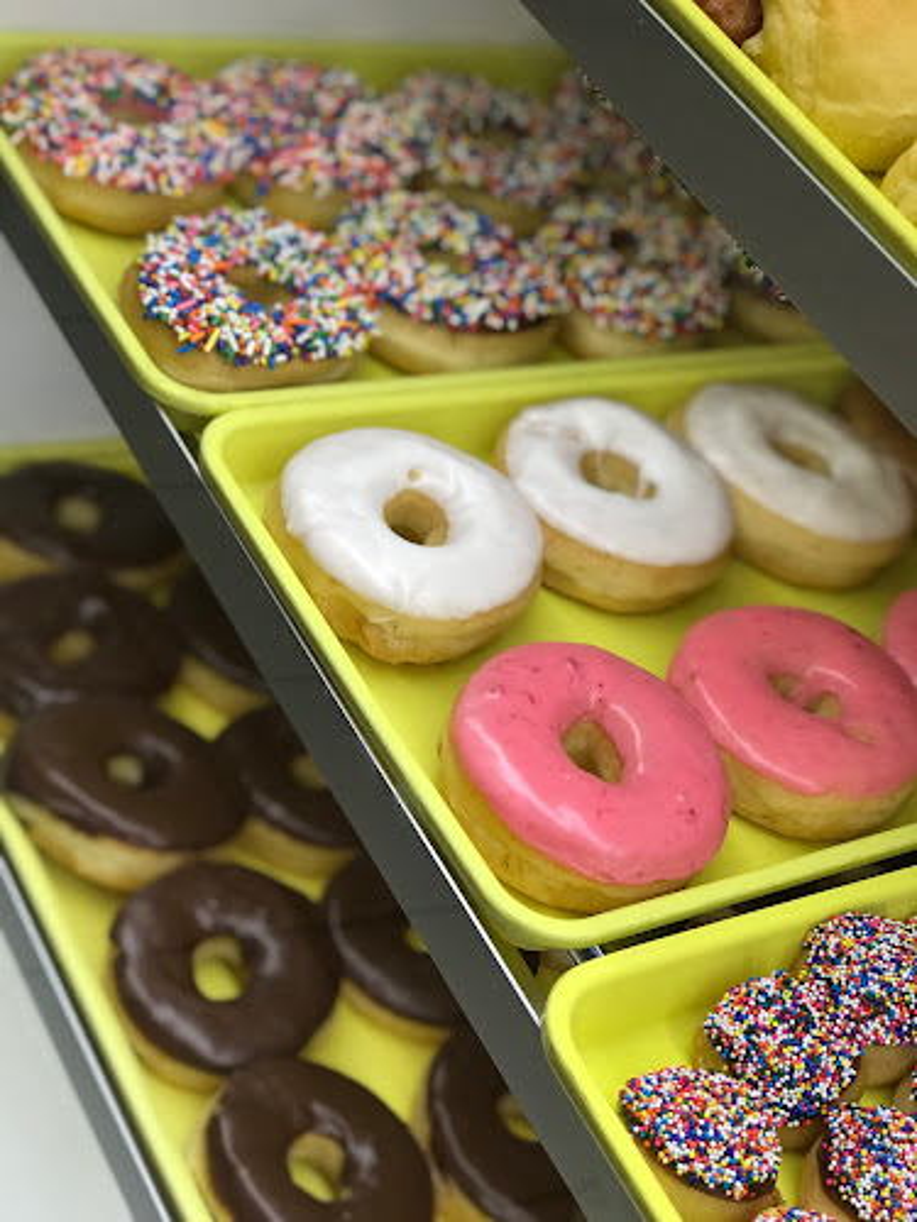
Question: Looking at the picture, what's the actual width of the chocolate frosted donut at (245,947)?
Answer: 8 centimetres

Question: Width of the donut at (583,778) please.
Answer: 9 centimetres

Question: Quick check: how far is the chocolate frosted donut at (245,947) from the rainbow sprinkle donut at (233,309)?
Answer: 24 centimetres

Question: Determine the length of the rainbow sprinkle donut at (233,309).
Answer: 10 centimetres

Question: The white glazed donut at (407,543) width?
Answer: 9 centimetres

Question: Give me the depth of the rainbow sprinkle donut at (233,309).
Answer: 90 centimetres

